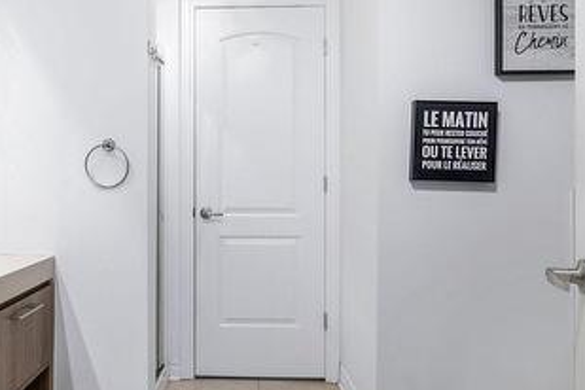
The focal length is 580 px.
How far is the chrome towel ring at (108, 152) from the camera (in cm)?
204.1
